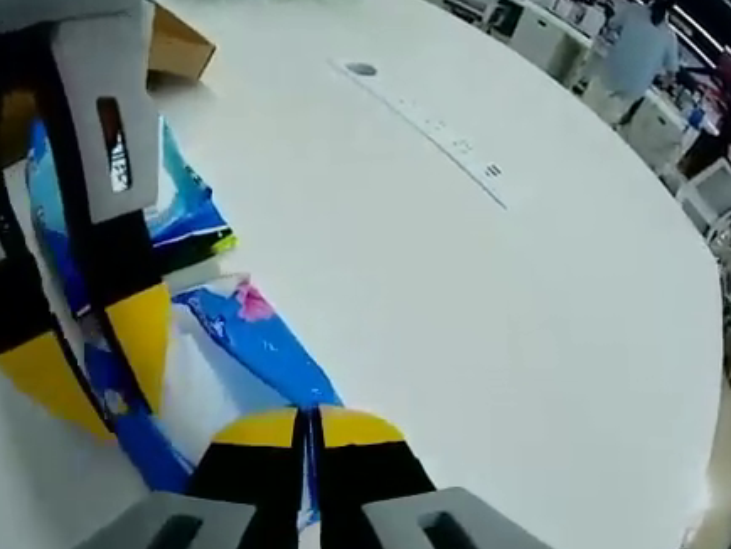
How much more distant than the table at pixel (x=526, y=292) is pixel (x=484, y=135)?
about 11.6 cm

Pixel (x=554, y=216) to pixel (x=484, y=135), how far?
about 12.8 cm

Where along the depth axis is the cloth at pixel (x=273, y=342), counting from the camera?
about 15.2 cm

